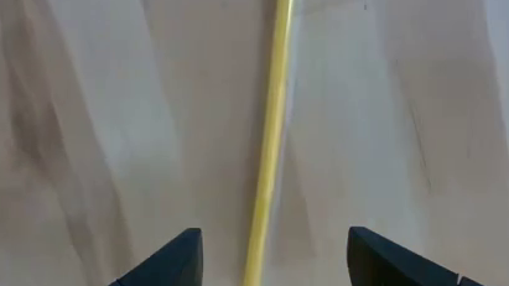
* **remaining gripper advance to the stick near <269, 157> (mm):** 58
